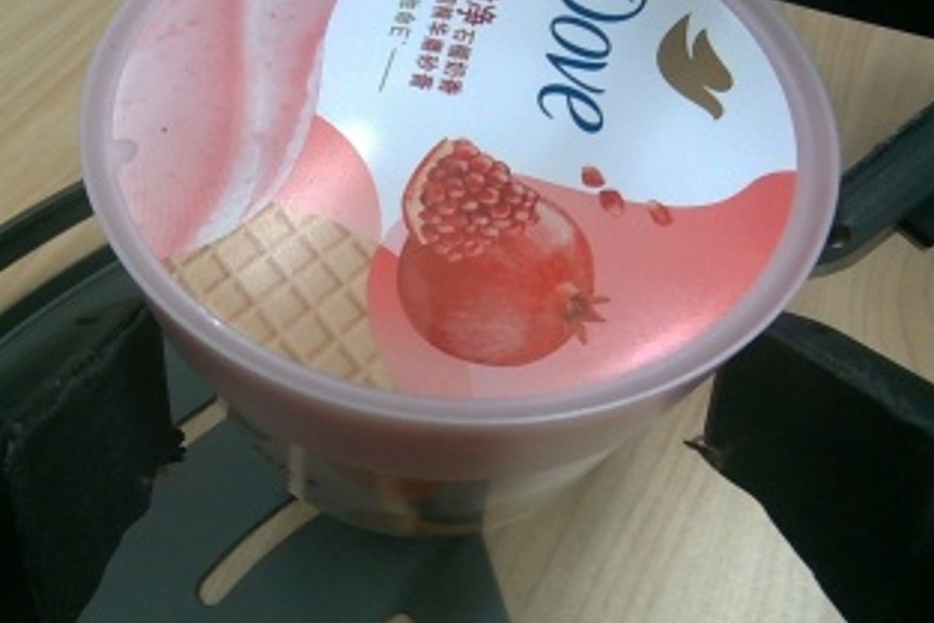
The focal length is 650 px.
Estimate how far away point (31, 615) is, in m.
0.066
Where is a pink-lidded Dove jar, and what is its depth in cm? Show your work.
Location: (464, 165)
Edges: (111, 242), (822, 242)
Apparent size = 822 - 111 = 711 px
True size ~ 7.4 cm
Distance = focal length * true size / apparent size = 650 * 7.4 / 711 = 6.8 cm
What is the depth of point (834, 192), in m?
0.070
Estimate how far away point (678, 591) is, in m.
0.162
